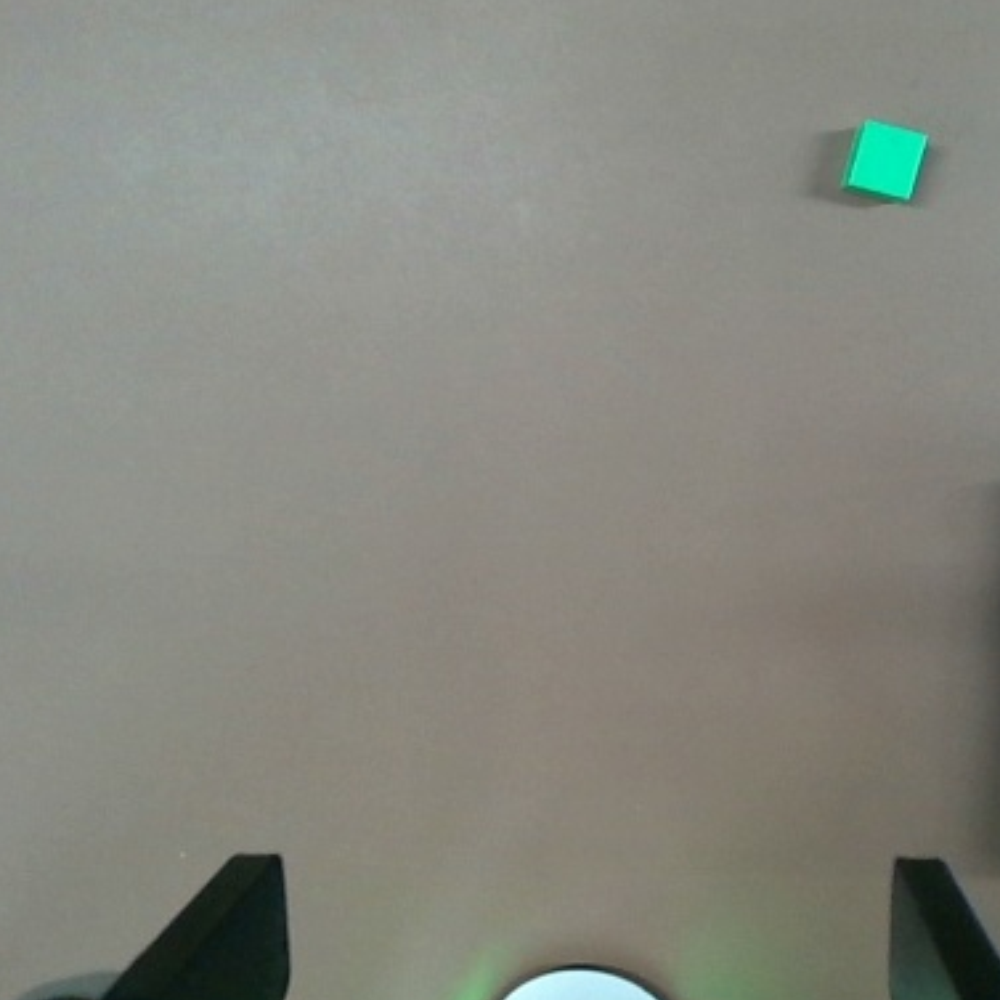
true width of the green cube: 0.04 m
